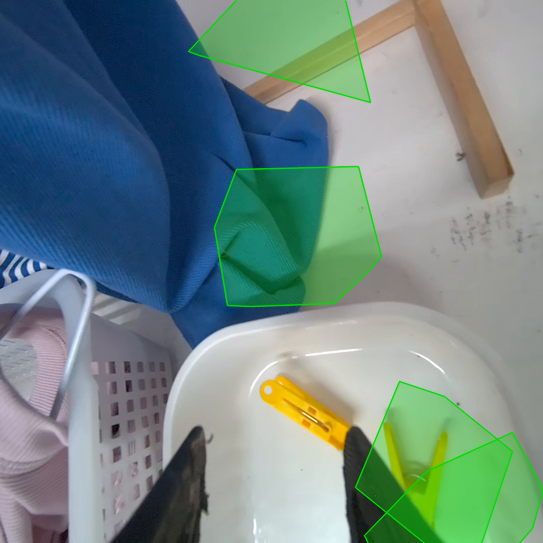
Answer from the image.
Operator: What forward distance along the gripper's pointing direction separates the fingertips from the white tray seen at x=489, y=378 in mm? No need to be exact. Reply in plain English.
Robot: In the gripper's forward direction, the gap from the tips to the white tray seen at x=489, y=378 measures 22 mm.
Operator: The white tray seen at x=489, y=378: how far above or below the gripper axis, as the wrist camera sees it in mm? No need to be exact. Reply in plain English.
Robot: To bring the jaws onto the white tray seen at x=489, y=378 vertically in the wrist view, the gripper should travel 4 mm up.
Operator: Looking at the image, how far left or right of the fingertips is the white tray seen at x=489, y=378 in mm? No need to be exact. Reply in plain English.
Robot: The left/right gap between the gripper fingers and the white tray seen at x=489, y=378 measures 80 mm right.
